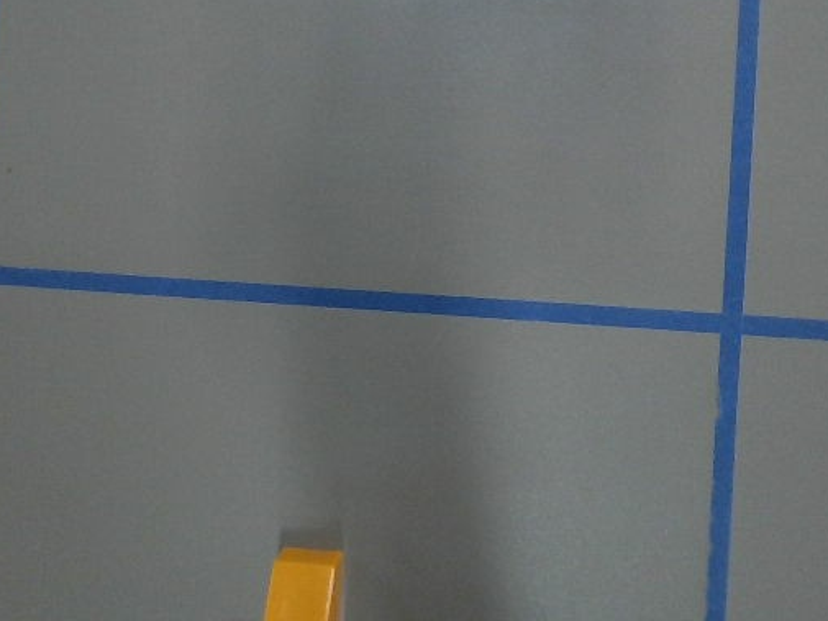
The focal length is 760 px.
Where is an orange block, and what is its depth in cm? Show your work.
Location: (305, 589)
Opposite edges: (271, 584), (341, 584)
Apparent size = 341 − 271 = 70 px
Actual size ≈ 3.4 cm
Distance = focal length × actual size ÷ apparent size = 760 × 3.4 ÷ 70 = 36.9 cm
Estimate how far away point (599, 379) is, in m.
0.38
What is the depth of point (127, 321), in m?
0.40
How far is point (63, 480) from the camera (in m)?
0.40
